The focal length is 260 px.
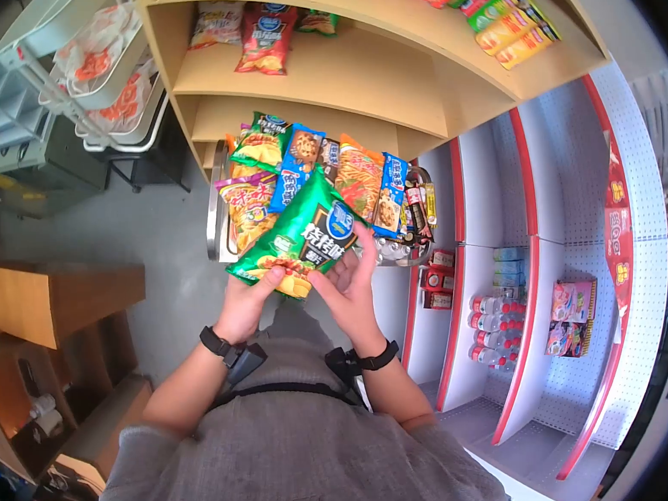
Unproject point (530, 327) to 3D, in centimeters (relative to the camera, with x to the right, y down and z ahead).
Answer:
(59.1, 22.9, 59.9)

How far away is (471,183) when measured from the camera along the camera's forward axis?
0.938 meters

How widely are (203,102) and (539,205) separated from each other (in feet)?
3.955

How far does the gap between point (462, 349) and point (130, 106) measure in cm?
144.5

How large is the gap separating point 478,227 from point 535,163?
0.368 metres

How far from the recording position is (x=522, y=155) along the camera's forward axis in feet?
2.085

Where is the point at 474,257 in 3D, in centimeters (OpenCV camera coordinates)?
(54.8, 2.9, 91.7)

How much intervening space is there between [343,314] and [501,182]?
104.9 cm

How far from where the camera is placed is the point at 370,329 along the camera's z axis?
37.3cm

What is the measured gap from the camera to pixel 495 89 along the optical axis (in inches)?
23.40

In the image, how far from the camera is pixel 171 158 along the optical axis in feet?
3.169

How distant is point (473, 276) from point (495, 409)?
70.5 cm

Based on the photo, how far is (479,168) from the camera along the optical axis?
3.150ft

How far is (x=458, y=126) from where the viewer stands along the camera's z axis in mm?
713

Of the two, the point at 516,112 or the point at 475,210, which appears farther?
the point at 475,210

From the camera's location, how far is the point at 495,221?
3.190ft

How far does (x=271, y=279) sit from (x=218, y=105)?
803 mm

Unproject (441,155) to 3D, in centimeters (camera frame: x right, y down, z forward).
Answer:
(52.4, -45.0, 113.4)

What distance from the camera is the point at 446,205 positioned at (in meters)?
1.175
